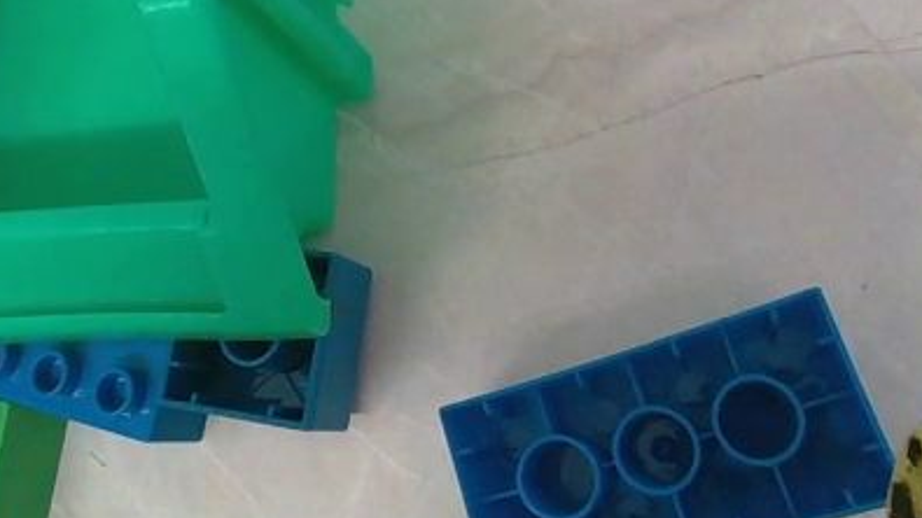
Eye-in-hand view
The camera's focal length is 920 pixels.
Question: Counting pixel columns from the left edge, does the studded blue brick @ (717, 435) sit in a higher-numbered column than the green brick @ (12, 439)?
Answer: yes

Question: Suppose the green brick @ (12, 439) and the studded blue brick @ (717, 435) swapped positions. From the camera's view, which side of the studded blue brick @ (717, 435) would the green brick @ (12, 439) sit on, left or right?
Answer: right

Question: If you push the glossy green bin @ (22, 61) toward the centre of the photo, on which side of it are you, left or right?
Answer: left

